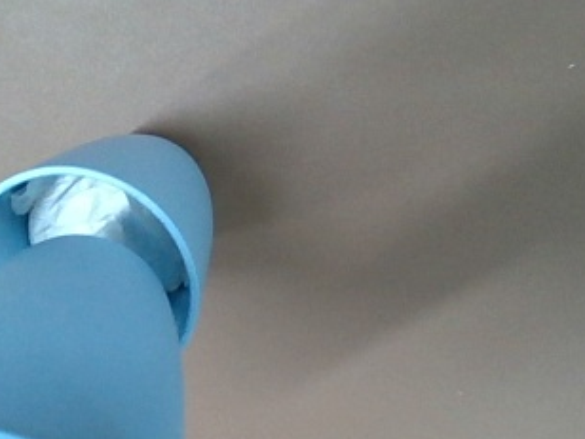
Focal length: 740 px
checking depth order, the surface at 143,78 or the surface at 105,335 nearer the camera? Tell me briefly. Looks like the surface at 105,335.
Tell me the distance between the camera and the surface at 534,287. Tell me briefly. Roughly 32.9cm.
Distance of the surface at 350,209 relative to the surface at 496,324? Tell me briefly. approx 8.5cm
What's the camera depth reading for the surface at 124,4? Tell me briefly. Somewhere near 29.8cm.
